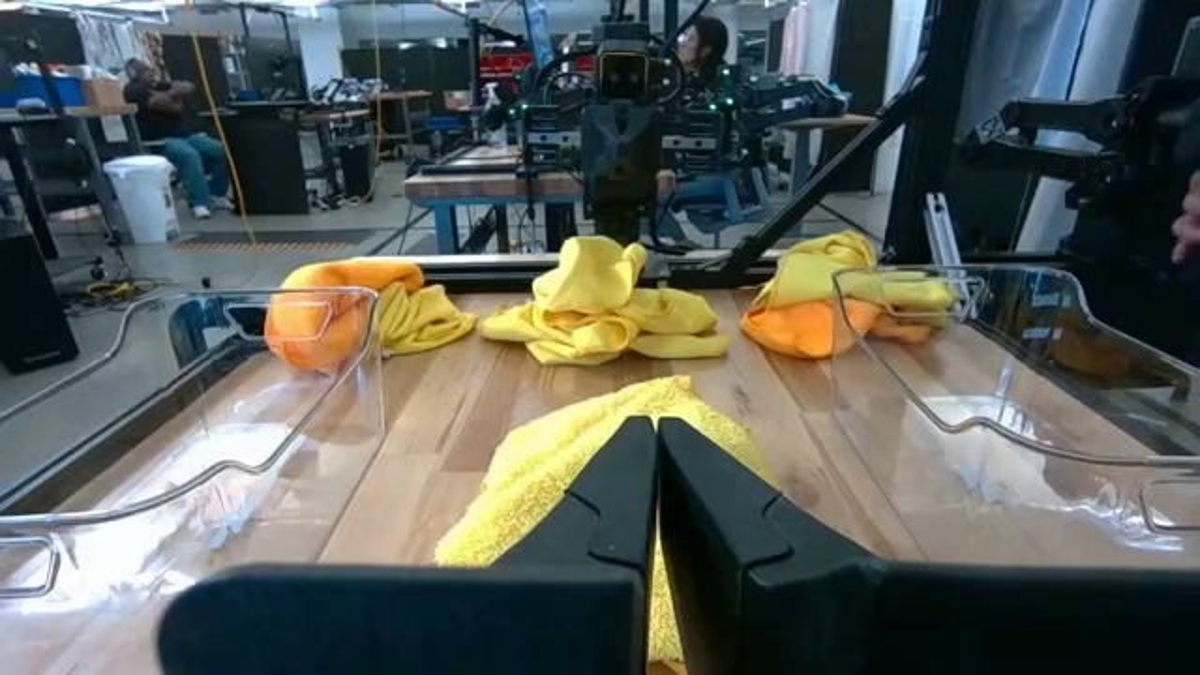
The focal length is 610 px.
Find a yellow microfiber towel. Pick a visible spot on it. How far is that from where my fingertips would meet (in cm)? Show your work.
Where the fingertips would meet: at (661, 449), depth ≈ 11.0 cm
Yellow microfiber towel: at (593, 317), depth ≈ 57.0 cm
Ahead = object depth − fingertip depth = 57.0 − 11.0 = 46.0 cm
Right of the fingertips ≈ -2.1 cm
Down from the fingertips ≈ -4.3 cm
Total distance = √(ahead² + right² + down²) = √(46.0² + (-2.1)² + (-4.3)²) = 46.2 cm
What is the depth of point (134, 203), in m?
3.626
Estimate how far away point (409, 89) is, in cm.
413.5
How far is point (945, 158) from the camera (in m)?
0.694
